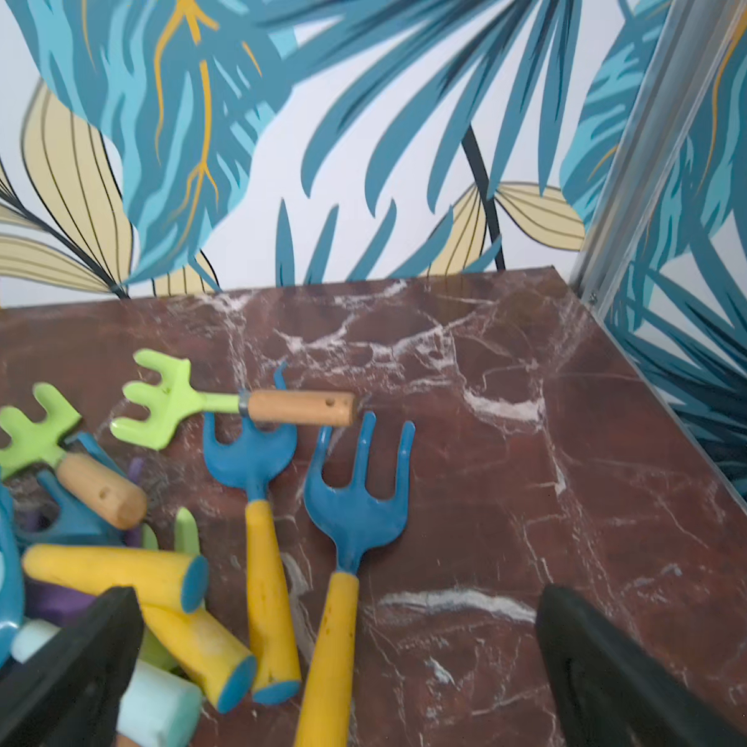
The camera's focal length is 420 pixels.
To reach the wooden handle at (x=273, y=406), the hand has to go left.
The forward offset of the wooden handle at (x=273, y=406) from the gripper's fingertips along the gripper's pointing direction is 203 mm.
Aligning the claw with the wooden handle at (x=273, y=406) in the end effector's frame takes 48 mm left and 75 mm down.
